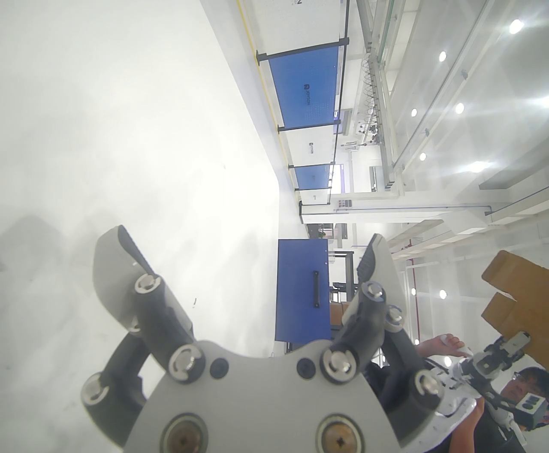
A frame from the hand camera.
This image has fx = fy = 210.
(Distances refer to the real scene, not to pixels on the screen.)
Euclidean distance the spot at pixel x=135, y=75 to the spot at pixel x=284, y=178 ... 479 centimeters
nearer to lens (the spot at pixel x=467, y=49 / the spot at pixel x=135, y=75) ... the spot at pixel x=135, y=75
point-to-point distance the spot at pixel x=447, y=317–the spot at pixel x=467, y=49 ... 608 centimeters
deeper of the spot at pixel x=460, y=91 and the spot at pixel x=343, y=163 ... the spot at pixel x=343, y=163
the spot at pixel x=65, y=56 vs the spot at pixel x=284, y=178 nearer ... the spot at pixel x=65, y=56
